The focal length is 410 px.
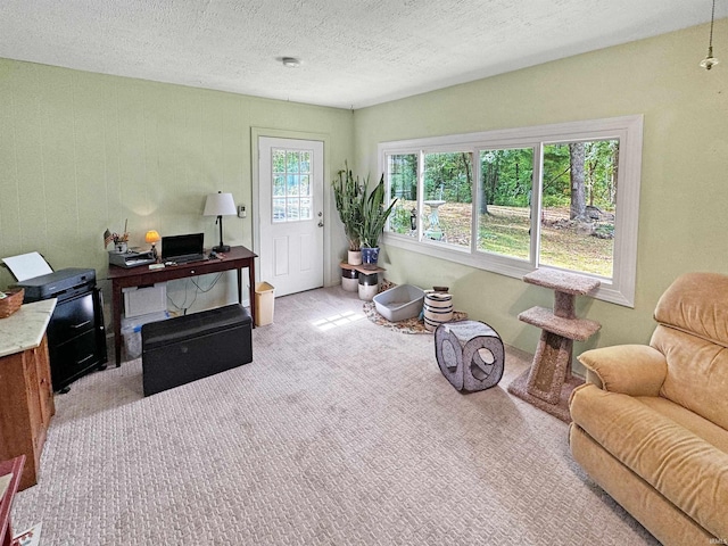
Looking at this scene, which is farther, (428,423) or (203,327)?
(203,327)

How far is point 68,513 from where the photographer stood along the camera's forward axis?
185 centimetres

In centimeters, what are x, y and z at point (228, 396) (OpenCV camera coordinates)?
(-95, 86, 287)

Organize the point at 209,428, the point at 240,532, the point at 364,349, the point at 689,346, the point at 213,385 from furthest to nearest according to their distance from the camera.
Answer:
the point at 364,349 → the point at 213,385 → the point at 209,428 → the point at 689,346 → the point at 240,532

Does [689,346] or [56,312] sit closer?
[689,346]

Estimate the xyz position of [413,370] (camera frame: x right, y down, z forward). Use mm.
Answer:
(395, 776, 3271)

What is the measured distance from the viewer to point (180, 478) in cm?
208

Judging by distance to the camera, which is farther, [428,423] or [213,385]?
[213,385]

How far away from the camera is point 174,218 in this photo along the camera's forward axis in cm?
415

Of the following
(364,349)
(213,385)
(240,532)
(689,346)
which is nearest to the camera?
(240,532)

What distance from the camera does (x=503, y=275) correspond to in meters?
3.74

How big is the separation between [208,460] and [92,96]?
10.6 feet

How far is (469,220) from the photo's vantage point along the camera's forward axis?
410 centimetres

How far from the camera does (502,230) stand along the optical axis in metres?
3.77

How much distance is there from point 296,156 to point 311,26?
254cm

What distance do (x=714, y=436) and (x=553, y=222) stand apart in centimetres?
191

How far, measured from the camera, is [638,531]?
5.81 ft

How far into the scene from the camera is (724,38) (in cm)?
230

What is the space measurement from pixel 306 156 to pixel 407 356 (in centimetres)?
288

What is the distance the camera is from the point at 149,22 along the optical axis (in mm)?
2424

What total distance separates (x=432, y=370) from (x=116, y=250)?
2.92 m

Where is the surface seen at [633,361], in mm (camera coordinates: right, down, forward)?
(1380, 452, 2102)

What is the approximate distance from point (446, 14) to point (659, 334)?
2.17 m
